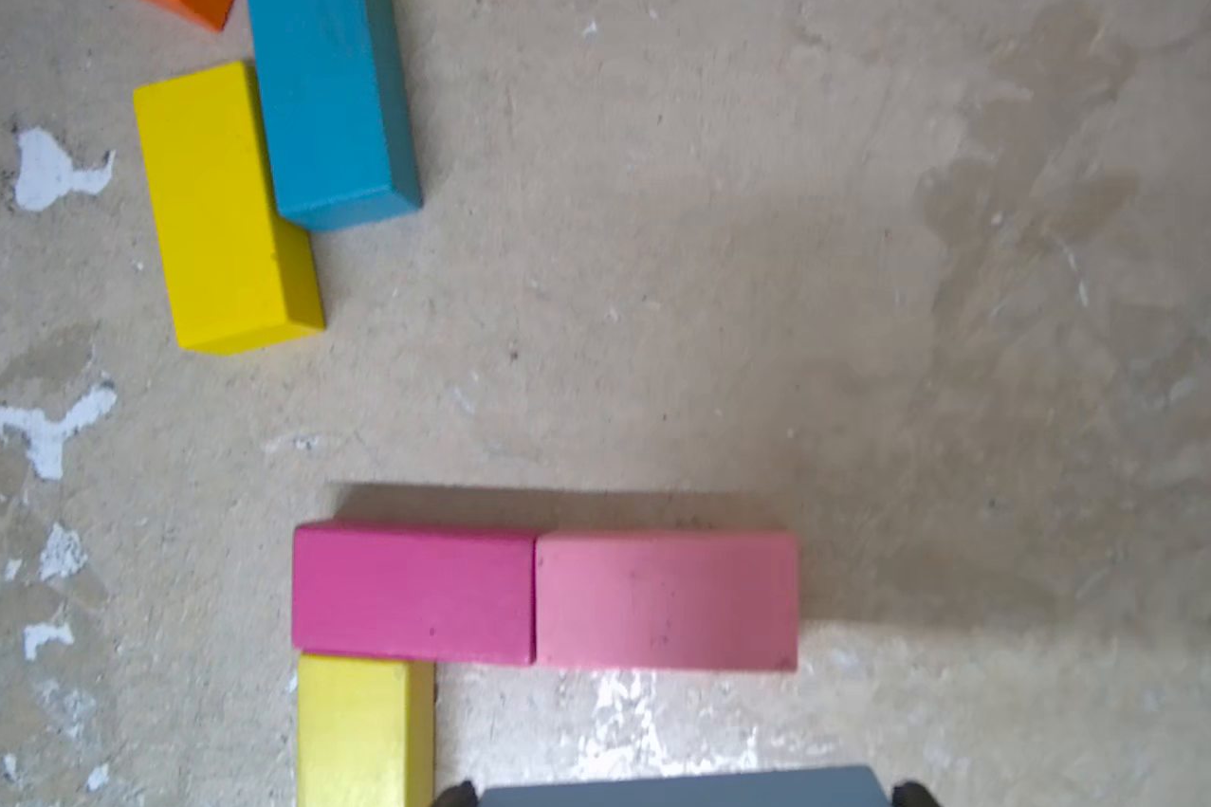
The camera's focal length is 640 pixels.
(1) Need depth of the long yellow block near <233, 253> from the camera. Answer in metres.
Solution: ~0.153 metres
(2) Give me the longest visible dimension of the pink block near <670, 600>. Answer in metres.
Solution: ~0.060 metres
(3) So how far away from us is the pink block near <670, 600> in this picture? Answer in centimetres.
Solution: ~14.5 centimetres
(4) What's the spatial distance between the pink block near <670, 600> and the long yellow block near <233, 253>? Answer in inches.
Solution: ~5.1 inches
